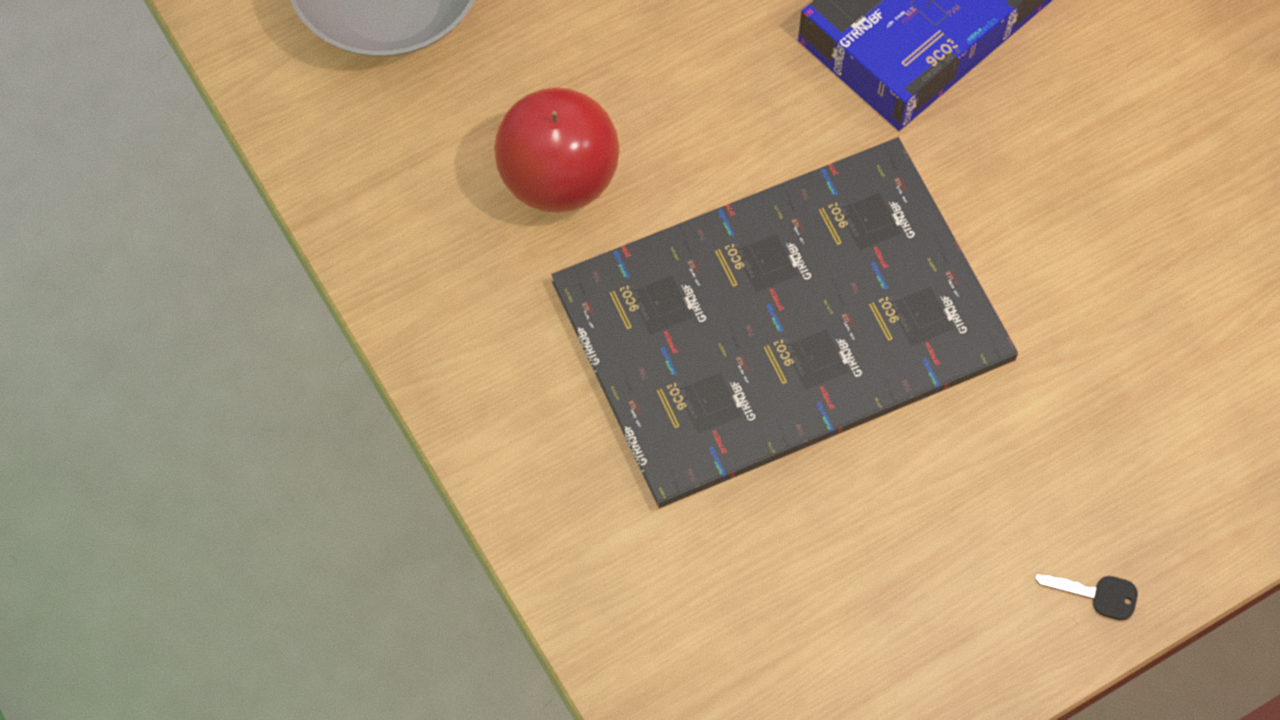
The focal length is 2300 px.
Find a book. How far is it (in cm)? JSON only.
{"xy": [781, 320], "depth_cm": 137.8}
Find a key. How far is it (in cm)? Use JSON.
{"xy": [1101, 595], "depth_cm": 131.8}
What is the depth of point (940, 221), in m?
1.405
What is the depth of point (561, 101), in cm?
137.4
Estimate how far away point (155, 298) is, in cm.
208.9
